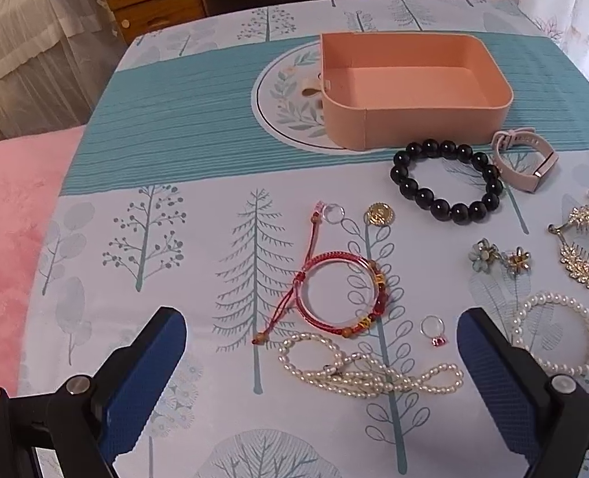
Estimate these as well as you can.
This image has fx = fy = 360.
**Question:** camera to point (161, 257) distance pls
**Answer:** roughly 11.2 inches

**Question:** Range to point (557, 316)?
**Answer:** roughly 8.2 inches

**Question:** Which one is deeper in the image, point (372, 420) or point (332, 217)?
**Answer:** point (332, 217)

